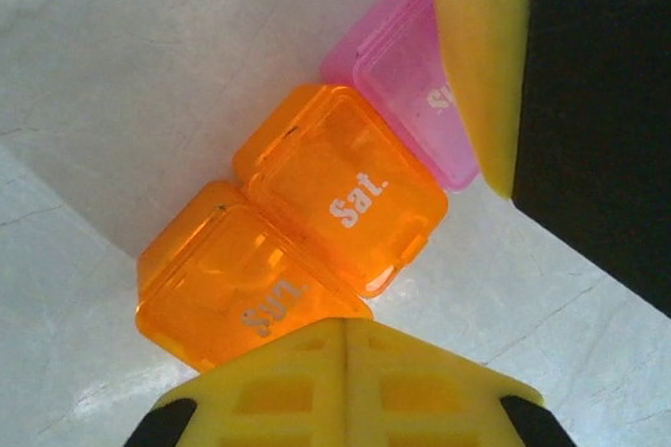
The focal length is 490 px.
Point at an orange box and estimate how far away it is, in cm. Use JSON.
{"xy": [326, 169], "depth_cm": 9.1}
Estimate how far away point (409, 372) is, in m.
0.071
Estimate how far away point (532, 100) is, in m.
0.064
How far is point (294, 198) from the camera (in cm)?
8.9
